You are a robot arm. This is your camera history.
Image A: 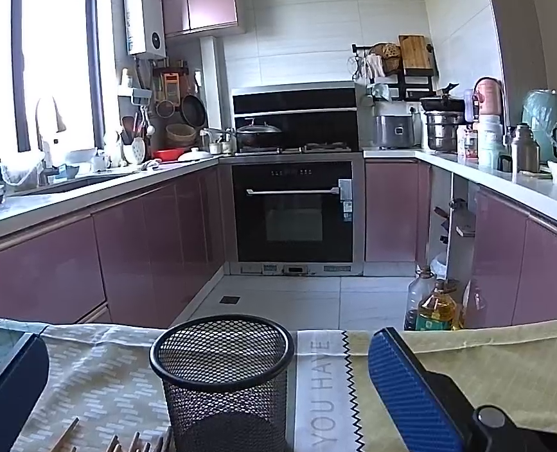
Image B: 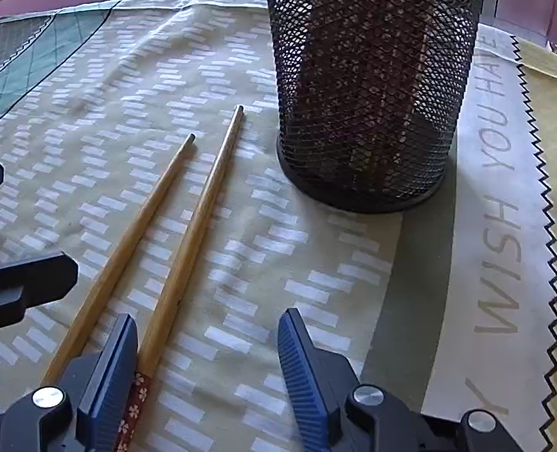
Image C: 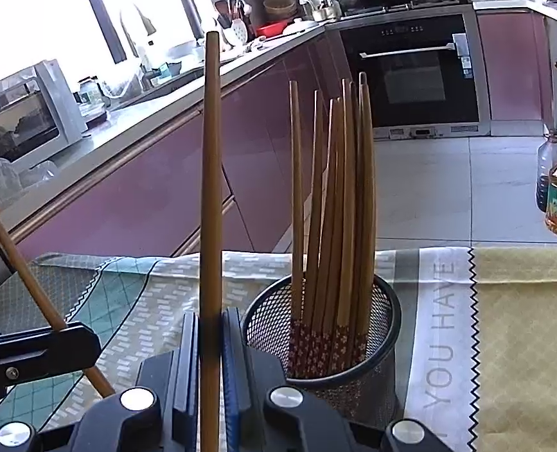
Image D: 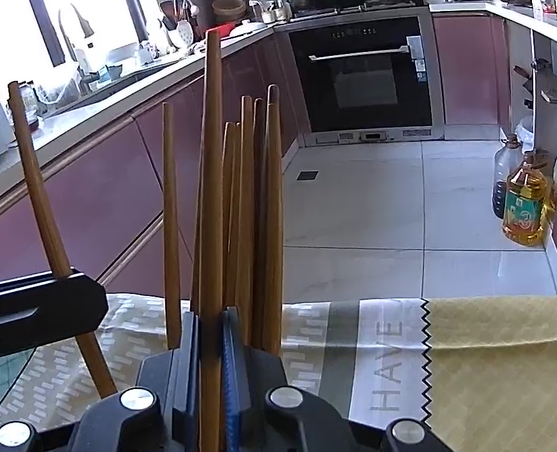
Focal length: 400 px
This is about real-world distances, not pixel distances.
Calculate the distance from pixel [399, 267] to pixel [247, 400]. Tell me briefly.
Somewhere around 1.4 m.

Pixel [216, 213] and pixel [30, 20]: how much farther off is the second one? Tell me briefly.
Close to 1.2 m.

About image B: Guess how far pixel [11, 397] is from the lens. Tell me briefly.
Roughly 0.1 m.

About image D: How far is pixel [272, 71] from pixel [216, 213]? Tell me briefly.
Estimated: 2.1 m.

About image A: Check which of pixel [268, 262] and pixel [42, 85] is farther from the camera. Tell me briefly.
It would be pixel [268, 262].

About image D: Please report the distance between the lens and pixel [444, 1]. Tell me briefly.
Close to 1.8 m.

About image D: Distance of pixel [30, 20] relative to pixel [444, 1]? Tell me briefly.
Roughly 2.1 m in a straight line.

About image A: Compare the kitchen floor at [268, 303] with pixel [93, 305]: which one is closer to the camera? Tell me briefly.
Pixel [93, 305] is nearer.

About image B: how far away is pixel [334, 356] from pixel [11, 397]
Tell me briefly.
Just about 0.1 m.

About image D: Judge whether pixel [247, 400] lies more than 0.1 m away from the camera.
No.

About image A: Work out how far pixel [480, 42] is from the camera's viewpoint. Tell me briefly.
That's 1.7 m.

